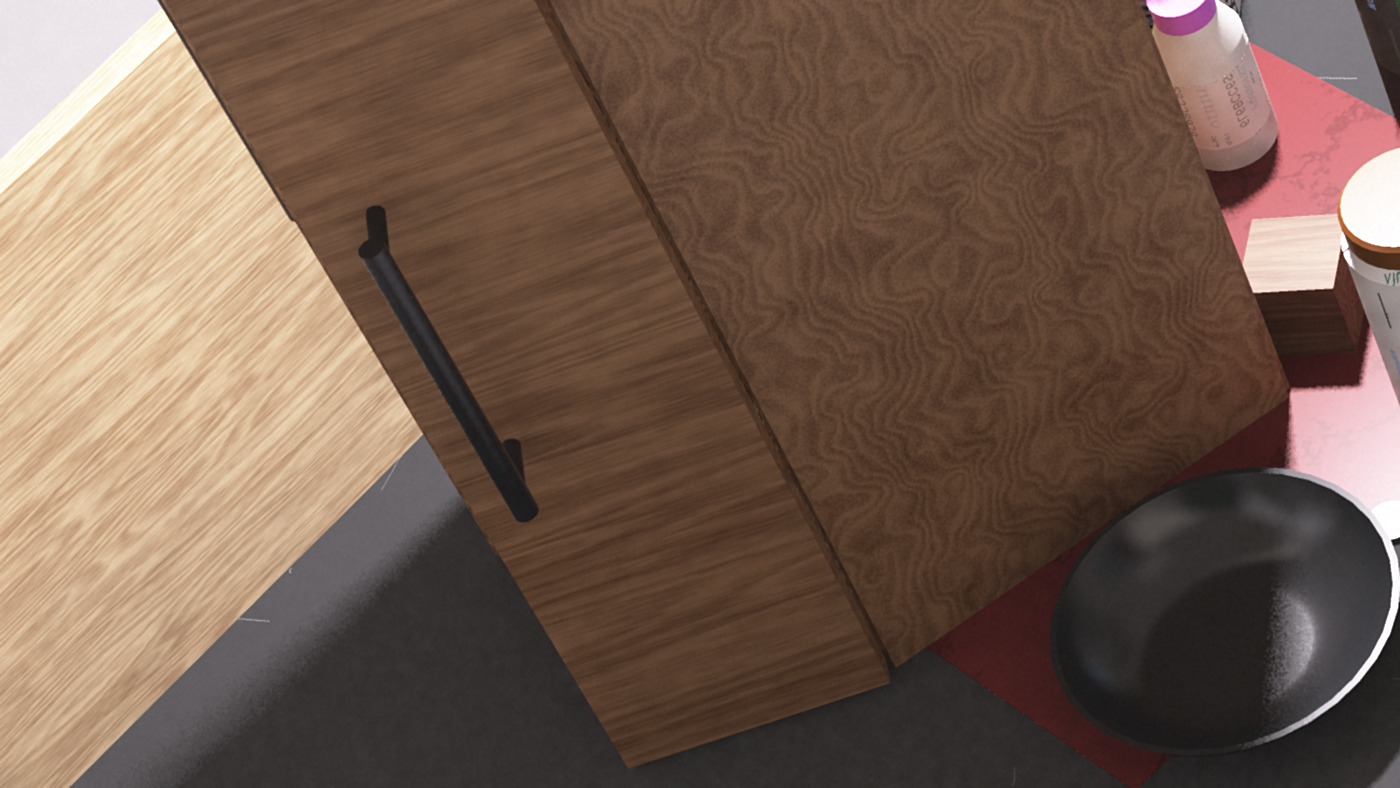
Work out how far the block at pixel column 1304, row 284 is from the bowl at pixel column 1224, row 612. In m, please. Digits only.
0.16
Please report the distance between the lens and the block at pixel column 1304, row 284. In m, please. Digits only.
2.06
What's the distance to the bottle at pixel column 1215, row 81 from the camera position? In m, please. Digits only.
2.14
